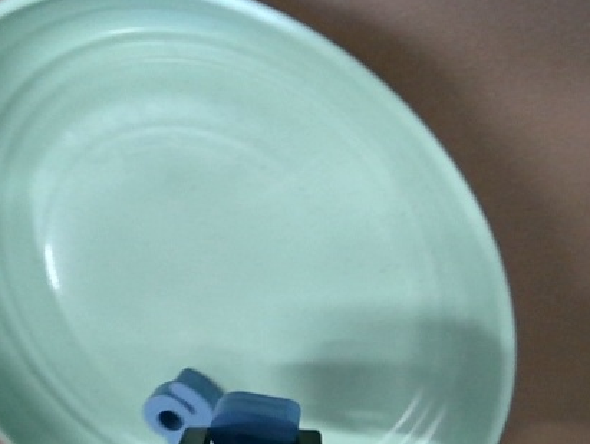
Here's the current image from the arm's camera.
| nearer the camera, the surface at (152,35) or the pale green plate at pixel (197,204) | the surface at (152,35) |
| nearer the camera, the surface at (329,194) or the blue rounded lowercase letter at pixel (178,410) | the surface at (329,194) |
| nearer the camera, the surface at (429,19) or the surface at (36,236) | the surface at (429,19) |
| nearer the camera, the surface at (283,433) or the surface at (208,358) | the surface at (283,433) |
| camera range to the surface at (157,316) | 19.3 cm |
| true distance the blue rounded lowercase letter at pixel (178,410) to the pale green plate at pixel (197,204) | 7.7 cm |
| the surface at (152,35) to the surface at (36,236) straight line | 9.0 cm |
